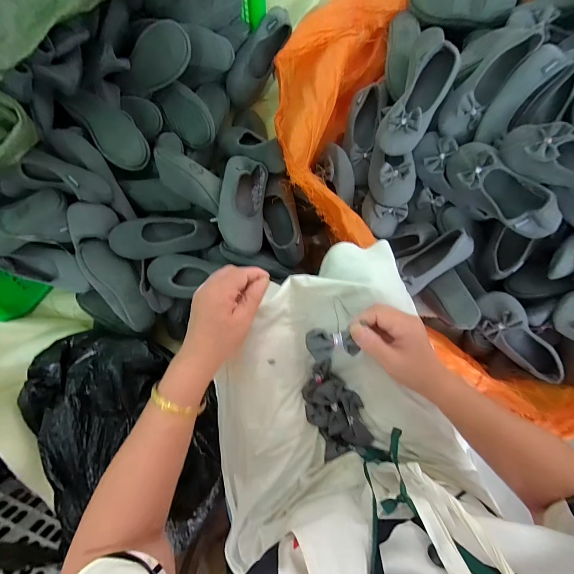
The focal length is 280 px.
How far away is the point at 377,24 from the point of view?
0.761 metres

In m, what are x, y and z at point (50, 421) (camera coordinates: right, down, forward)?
(-0.473, 0.269, 0.557)

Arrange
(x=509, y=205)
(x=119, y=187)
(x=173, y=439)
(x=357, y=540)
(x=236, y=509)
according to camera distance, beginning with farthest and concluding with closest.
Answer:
(x=119, y=187) > (x=509, y=205) > (x=236, y=509) > (x=173, y=439) > (x=357, y=540)

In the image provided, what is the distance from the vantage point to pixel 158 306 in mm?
649

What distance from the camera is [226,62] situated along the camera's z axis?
0.687m

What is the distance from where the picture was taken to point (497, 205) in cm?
58.0

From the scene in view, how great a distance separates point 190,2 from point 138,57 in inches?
7.08

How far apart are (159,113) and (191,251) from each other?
1.213ft

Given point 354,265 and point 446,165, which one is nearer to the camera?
point 354,265

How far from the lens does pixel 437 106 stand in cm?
62.0

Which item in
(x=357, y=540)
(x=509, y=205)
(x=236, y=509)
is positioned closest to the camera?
(x=357, y=540)

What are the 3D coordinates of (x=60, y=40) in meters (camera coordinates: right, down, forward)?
(-0.449, -0.488, 0.552)

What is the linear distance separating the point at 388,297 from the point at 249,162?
0.447 meters

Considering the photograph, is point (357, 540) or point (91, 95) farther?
point (91, 95)

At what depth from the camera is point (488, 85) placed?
624 millimetres

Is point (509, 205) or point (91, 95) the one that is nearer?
point (509, 205)

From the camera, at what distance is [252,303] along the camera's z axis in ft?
1.048

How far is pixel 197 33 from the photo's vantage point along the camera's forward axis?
63.2 centimetres

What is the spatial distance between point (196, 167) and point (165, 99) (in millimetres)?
251

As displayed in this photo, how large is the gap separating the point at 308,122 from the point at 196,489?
2.583ft

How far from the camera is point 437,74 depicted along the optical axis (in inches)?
23.36

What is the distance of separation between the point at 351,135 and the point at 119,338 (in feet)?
2.433

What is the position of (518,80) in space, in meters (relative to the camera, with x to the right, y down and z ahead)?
(0.471, -0.420, 0.568)
